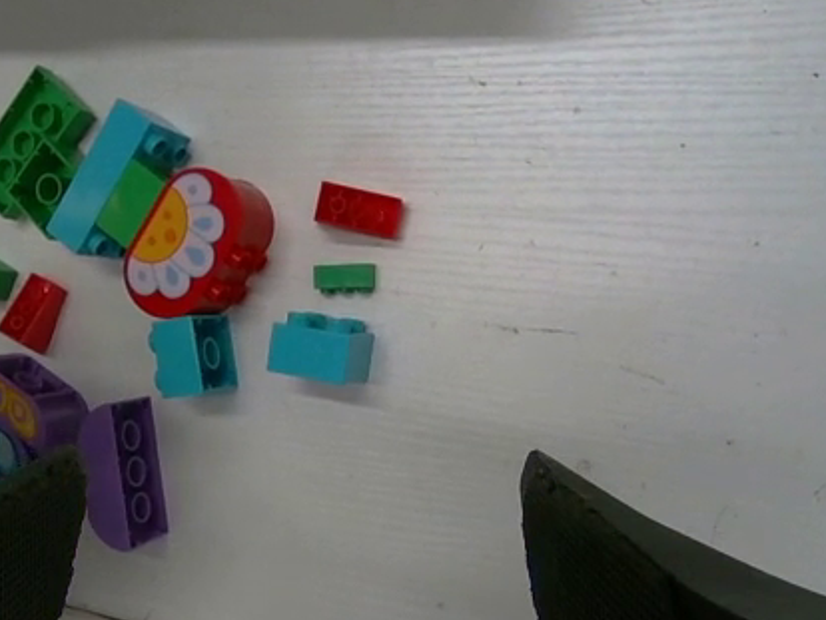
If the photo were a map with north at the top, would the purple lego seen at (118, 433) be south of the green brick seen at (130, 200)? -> yes
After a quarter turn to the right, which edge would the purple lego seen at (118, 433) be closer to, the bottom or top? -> top
